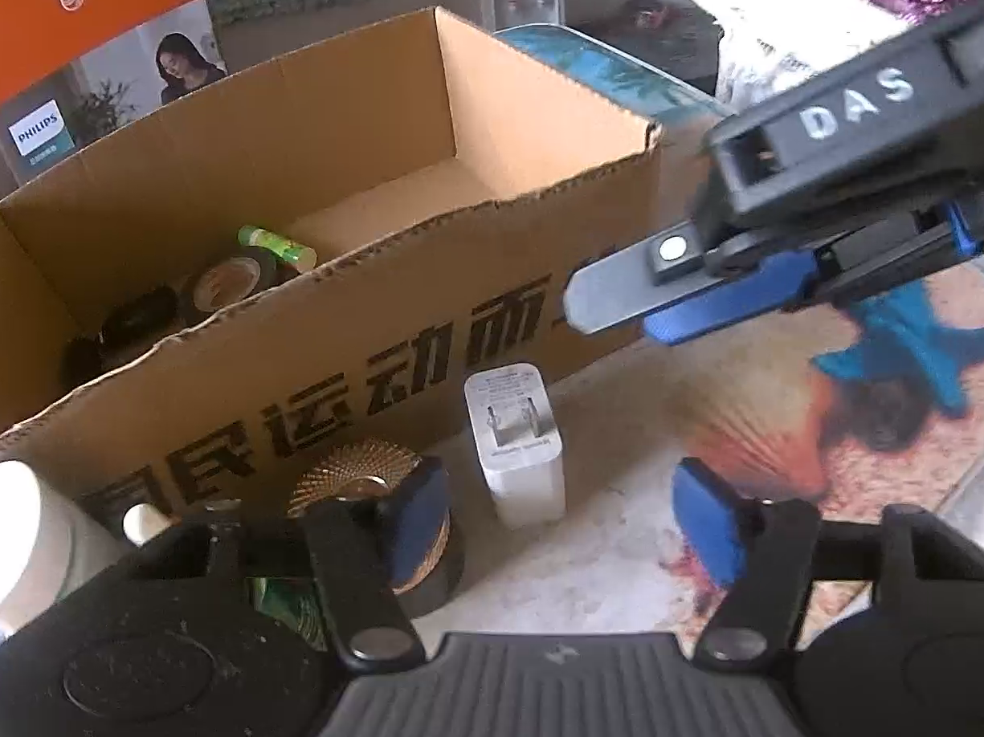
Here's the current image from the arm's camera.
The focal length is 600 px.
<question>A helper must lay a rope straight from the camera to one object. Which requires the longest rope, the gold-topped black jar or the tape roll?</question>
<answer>the tape roll</answer>
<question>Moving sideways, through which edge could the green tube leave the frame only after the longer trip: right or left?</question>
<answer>right</answer>
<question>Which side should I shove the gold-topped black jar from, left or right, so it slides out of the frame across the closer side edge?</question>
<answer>right</answer>
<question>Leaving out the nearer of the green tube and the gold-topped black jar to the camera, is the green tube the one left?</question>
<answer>yes</answer>
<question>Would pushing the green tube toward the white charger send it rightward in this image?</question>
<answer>yes</answer>
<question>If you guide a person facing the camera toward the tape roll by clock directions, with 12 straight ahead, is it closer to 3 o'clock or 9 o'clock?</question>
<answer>3 o'clock</answer>
